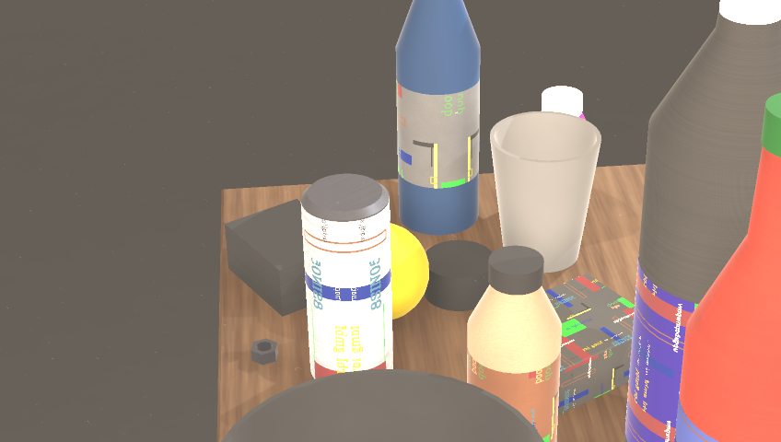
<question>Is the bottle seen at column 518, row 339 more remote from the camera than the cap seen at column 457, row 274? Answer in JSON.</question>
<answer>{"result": false}</answer>
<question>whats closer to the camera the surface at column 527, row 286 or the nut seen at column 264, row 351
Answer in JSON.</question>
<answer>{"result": "surface at column 527, row 286"}</answer>
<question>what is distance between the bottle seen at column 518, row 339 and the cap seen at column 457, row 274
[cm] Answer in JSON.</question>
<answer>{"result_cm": 20.2}</answer>
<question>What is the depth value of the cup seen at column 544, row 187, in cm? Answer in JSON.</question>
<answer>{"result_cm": 101.8}</answer>
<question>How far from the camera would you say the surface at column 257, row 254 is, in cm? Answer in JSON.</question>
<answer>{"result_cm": 102.6}</answer>
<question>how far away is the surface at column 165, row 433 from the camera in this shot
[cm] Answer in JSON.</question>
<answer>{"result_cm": 223.4}</answer>
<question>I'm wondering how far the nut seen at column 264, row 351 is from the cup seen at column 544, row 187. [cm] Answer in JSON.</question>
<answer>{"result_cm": 21.9}</answer>
